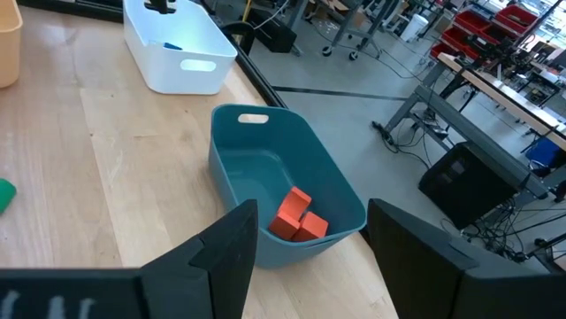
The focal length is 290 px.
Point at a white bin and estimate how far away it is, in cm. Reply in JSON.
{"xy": [187, 70], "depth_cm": 42.8}
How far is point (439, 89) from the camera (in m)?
2.716
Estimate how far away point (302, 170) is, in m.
0.412
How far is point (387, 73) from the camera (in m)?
4.165
